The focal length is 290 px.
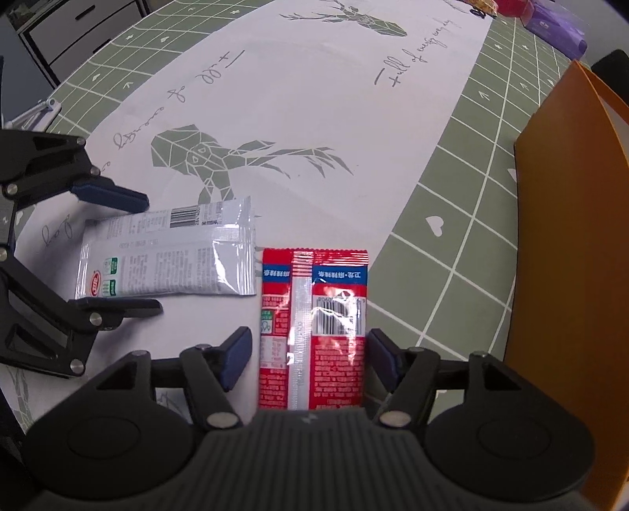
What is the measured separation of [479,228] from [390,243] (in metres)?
0.073

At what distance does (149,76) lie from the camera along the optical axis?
0.800 ft

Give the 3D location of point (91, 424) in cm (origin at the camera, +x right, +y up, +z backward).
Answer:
(-4.7, -3.4, -4.3)

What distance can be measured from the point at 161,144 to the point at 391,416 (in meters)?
0.247

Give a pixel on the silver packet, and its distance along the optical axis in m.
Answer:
(169,256), 0.177 m

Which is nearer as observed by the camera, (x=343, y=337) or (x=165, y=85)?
(x=343, y=337)

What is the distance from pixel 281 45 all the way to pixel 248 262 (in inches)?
9.76

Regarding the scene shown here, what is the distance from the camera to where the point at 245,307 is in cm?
16.9

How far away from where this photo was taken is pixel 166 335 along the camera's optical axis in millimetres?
163

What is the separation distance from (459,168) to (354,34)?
0.699ft

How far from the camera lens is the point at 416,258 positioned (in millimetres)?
180

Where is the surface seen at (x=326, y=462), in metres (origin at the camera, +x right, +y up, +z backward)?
(0.003, -0.034, -0.043)

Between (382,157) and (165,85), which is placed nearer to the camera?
(382,157)

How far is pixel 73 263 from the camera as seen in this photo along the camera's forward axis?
0.177 metres

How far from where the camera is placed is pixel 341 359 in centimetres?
14.1

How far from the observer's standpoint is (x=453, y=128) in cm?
21.6

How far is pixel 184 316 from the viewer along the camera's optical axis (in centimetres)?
16.7

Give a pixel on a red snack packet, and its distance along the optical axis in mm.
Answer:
(314,283), 154 mm

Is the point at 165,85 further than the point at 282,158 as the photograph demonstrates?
Yes
